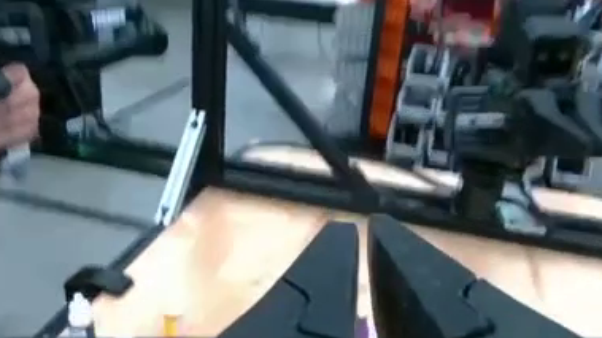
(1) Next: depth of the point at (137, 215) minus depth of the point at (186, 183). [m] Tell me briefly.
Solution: By about 1.53m.
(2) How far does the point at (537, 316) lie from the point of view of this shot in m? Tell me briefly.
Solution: Estimated at 0.06m.
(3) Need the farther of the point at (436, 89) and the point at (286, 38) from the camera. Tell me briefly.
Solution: Probably the point at (286, 38).
